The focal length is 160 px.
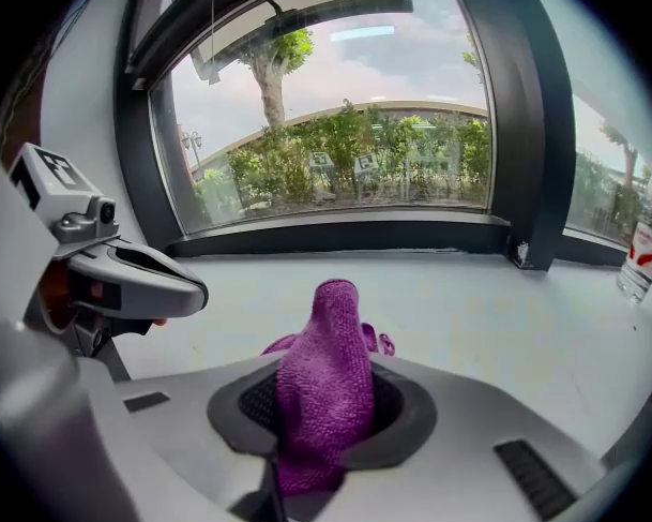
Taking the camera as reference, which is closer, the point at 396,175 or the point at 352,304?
the point at 352,304

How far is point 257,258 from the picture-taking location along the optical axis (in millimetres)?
297

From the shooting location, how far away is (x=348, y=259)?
0.24 meters

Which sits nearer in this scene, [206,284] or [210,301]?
[210,301]

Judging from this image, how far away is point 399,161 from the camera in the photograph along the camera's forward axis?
0.25 metres

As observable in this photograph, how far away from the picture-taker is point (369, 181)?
280 millimetres

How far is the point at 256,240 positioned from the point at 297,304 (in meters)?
0.18

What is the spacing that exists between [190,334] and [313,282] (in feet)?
0.56

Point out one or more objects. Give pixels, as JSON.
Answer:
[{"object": "dark vertical frame post", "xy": [514, 129]}, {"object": "bottle", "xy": [643, 252]}, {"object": "purple cloth", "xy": [324, 390]}]

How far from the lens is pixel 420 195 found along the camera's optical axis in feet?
0.86

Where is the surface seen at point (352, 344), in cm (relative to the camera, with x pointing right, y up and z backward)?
(1.3, -4.0, -7.1)

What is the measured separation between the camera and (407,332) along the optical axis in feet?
0.41

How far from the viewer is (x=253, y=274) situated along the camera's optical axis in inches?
9.77

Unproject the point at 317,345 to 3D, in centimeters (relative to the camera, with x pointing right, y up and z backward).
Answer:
(-0.5, -4.7, -8.3)

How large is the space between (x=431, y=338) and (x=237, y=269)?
11.87 inches

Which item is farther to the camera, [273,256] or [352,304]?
[273,256]

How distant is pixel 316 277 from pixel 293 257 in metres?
0.08

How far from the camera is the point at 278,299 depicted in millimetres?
188
